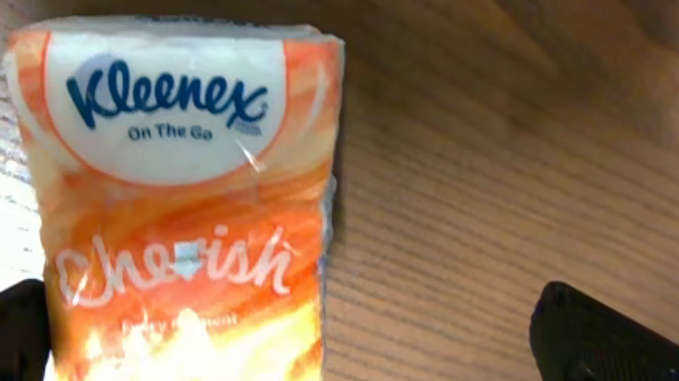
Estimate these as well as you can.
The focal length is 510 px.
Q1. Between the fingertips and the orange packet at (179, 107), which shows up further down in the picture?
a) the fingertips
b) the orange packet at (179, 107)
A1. a

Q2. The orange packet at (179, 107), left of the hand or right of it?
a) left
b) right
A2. a

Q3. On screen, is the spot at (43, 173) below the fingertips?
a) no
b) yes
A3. a

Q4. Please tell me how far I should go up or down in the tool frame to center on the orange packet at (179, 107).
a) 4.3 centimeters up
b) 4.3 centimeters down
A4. a

